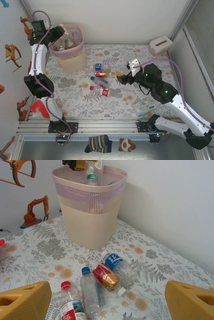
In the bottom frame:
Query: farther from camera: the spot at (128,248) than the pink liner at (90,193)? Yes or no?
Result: yes
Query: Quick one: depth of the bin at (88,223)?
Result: approximately 50.0 cm
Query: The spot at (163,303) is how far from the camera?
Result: approximately 45.0 cm
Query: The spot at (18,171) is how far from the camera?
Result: approximately 59.1 cm
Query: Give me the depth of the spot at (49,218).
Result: approximately 83.7 cm
